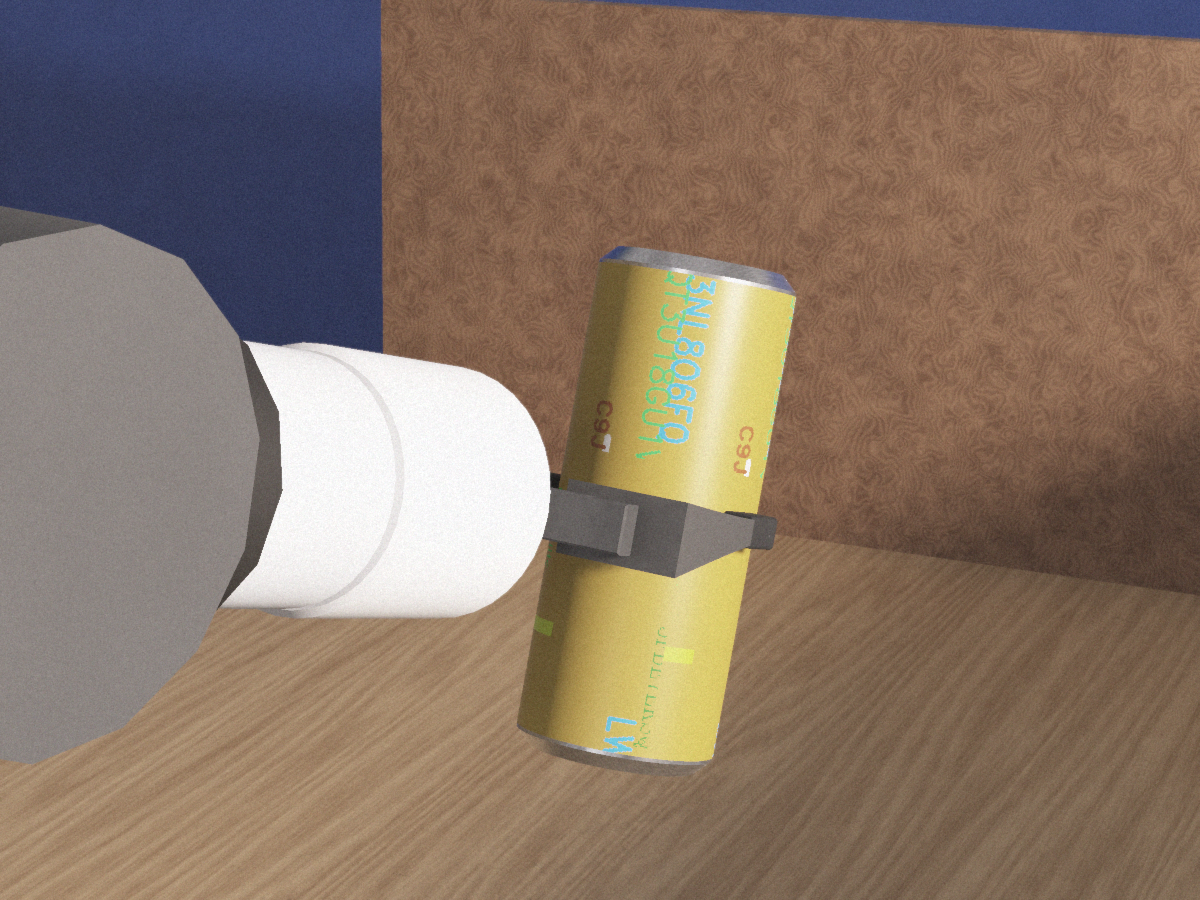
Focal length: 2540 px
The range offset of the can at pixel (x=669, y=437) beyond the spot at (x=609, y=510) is 3.5 inches.
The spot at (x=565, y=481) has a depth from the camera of 26.3 inches.
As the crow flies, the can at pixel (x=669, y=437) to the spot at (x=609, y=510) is 3.6 inches.
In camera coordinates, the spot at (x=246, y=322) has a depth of 148.8 inches.
